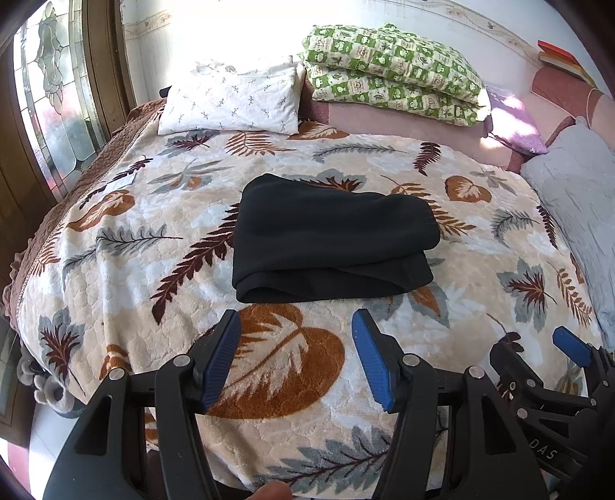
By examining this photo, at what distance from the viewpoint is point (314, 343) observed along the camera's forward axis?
199mm

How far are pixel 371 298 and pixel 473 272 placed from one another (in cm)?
17.1

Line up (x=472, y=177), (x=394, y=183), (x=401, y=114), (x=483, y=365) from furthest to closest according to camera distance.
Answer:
(x=401, y=114) → (x=472, y=177) → (x=394, y=183) → (x=483, y=365)

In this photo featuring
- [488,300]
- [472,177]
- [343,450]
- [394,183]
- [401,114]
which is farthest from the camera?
[401,114]

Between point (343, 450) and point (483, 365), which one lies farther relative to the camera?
point (483, 365)

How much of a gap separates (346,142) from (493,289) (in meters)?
0.46

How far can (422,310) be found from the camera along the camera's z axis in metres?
0.22

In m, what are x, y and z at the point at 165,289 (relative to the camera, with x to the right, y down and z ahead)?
(-0.142, 0.041, 0.227)

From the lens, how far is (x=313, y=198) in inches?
10.22

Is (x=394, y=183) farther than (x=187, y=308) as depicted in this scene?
Yes

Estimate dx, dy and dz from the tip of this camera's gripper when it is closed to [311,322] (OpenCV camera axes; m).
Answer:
(0.015, 0.031, 0.083)

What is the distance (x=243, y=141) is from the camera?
50.8 centimetres

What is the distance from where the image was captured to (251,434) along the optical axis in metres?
0.15

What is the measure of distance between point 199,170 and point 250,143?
0.487 feet

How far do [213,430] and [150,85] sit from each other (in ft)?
4.50

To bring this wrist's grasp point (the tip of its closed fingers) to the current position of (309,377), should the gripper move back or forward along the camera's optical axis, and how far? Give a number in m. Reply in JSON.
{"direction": "forward", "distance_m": 0.047}

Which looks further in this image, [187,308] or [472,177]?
[472,177]

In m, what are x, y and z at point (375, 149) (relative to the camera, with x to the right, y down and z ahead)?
(0.192, -0.246, 0.506)

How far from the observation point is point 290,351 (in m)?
0.19

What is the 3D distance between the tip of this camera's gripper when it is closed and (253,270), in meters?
0.08

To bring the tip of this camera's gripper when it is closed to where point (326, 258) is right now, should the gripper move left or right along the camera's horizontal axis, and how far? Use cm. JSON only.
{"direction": "right", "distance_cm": 2.8}

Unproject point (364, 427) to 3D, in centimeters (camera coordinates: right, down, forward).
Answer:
(5.7, 14.4, 14.9)

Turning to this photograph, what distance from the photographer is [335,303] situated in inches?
9.10

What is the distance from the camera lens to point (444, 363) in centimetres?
17.9

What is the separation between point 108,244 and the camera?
262 mm

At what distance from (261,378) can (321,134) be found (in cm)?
56.0

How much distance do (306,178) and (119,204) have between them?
1.155 ft
